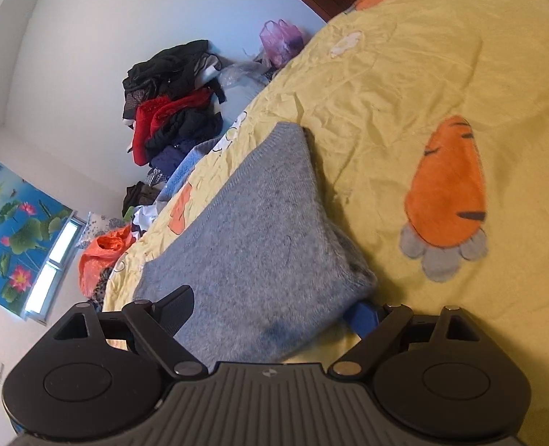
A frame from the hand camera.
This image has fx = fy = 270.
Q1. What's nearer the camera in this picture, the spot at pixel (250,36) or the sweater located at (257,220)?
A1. The sweater located at (257,220)

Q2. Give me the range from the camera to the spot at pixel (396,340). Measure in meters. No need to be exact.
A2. Approximately 0.07 m

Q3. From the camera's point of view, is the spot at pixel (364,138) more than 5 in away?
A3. Yep

